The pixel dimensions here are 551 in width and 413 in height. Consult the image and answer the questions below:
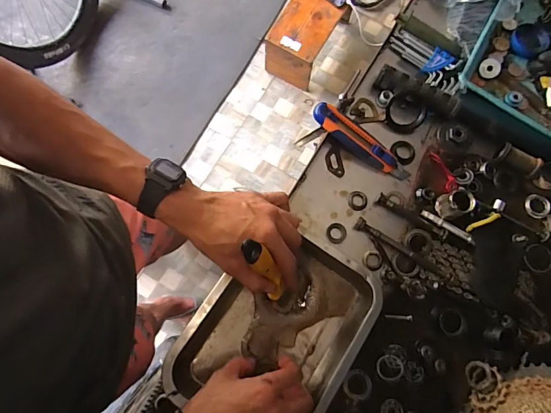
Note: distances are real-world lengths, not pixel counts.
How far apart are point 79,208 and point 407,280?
1.481 ft

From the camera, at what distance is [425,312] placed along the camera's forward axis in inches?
20.04

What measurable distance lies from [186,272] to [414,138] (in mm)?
1037

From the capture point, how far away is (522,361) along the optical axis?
475 millimetres

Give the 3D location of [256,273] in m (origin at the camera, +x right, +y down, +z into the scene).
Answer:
(-0.021, 0.073, 0.408)

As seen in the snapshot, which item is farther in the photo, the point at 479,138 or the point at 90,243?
the point at 479,138

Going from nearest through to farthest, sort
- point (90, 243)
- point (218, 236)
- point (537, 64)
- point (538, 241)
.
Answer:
1. point (218, 236)
2. point (90, 243)
3. point (538, 241)
4. point (537, 64)

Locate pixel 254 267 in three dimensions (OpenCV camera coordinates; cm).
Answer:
(-2.2, 6.3, 38.7)

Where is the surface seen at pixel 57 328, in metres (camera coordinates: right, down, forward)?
(-0.201, 0.113, 0.345)

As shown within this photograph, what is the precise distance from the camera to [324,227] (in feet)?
1.737

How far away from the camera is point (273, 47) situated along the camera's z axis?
54.62 inches

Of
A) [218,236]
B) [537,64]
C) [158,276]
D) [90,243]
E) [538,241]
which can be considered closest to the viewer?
[218,236]

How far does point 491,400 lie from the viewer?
1.467ft

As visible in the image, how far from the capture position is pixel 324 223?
20.92 inches

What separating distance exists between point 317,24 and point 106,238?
1.188 m

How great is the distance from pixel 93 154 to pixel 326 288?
326 millimetres

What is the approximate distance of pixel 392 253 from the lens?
0.515 m

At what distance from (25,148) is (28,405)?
0.228 meters

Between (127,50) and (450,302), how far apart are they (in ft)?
5.067

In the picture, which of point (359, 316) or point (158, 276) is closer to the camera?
point (359, 316)

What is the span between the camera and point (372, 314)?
46.7 cm

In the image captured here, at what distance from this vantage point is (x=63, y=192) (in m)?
0.502

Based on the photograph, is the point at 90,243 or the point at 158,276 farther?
the point at 158,276
